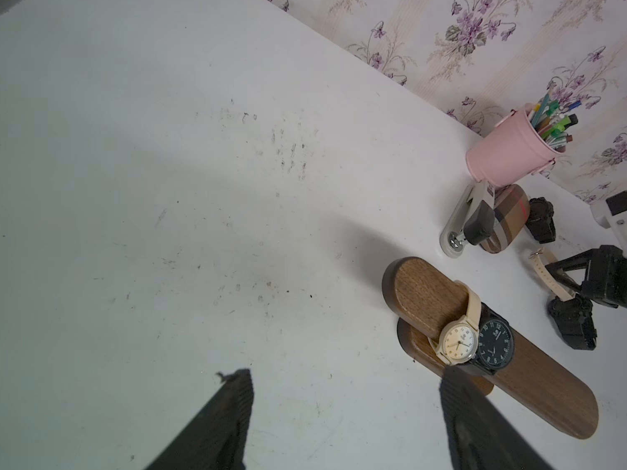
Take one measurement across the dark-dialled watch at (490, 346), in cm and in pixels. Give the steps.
Physical span ≈ 5.0 cm
Edge pixels: (481, 375), (501, 317)
Apparent span = √((501 − 481)² + (375 − 317)²) = 61 px
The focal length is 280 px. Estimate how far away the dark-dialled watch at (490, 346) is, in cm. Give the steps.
Depth = focal length × physical span / apparent span = 280 × 5.0 / 61 = 23.0 cm
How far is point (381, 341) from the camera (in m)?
0.29
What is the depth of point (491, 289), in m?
0.40
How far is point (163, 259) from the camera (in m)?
0.23
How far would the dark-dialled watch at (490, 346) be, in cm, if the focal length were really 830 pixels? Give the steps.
Depth = focal length × physical span / apparent span = 830 × 5.0 / 61 = 68.0 cm
